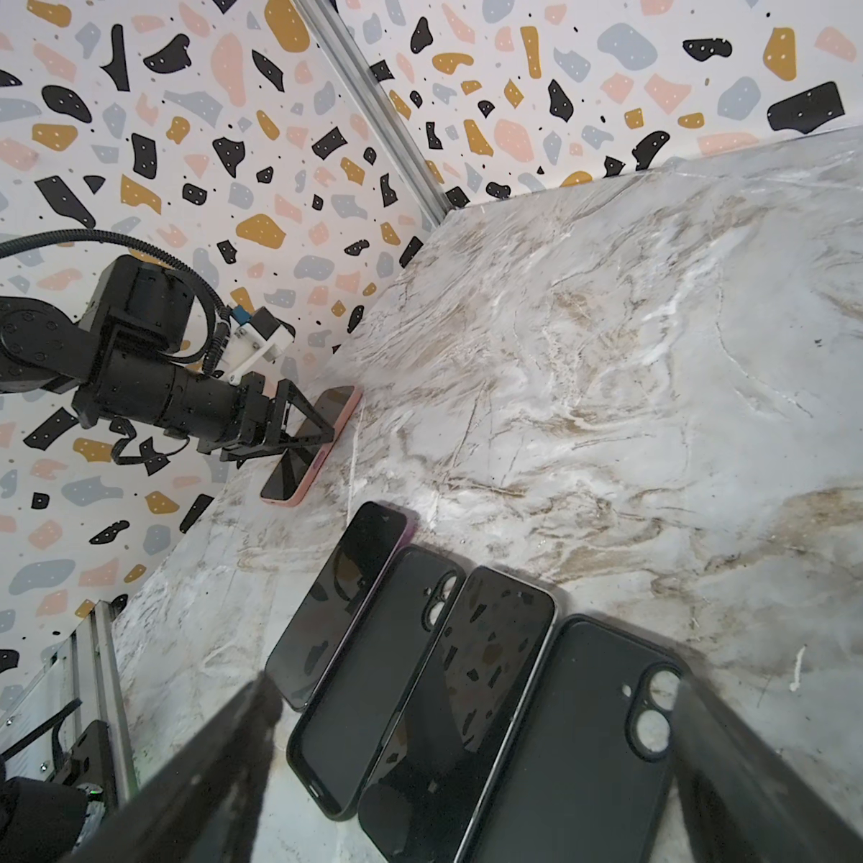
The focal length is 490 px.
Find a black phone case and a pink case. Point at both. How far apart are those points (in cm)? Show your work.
Black phone case: pixel (577, 801), depth: about 22.0 cm
Pink case: pixel (356, 393), depth: about 56.9 cm
Offset in the image plane: about 26.8 cm
Depth offset = 56.9 - 22.0 = 34.9 cm
Total distance = sqrt(offset in the image plane^2 + depth offset^2) = sqrt(26.8^2 + 34.9^2) = 44.0 cm
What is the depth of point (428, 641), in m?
0.308
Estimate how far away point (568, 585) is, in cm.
28.6
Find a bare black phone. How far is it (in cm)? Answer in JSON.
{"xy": [423, 792], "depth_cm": 25.4}
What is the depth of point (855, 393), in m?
0.262
